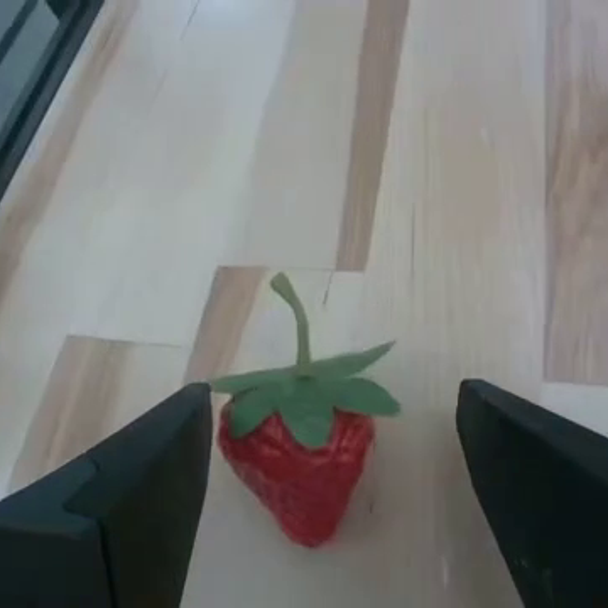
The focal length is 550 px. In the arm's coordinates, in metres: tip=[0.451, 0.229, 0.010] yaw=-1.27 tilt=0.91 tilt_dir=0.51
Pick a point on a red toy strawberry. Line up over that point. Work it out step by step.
Red toy strawberry: pixel (299, 473)
Going straight down, the gripper lands at: (337, 400)
Gap right in the image ≈ -0.006 m
Gap up in the image ≈ -0.016 m
Image right, in the arm's axes = (cos(yaw), sin(yaw)) = (cos(-1.27), sin(-1.27)) = (0.296, -0.955)
Image up, in the arm's axes = (-sin(yaw), cos(yaw)) = (0.955, 0.296)
Move = gap right · image right + gap up · image up = -0.006 · (0.296, -0.955) + (-0.016) · (0.955, 0.296) = (-0.017, 0.001) m
Goal = tip + move = (0.451, 0.229) + (-0.017, 0.001) = (0.434, 0.230) m
Length of the move = √((-0.017)² + 0.001²) = 0.017 m
Lined up before the move (within 0.02 m)? 0.017 < 0.02, so yes
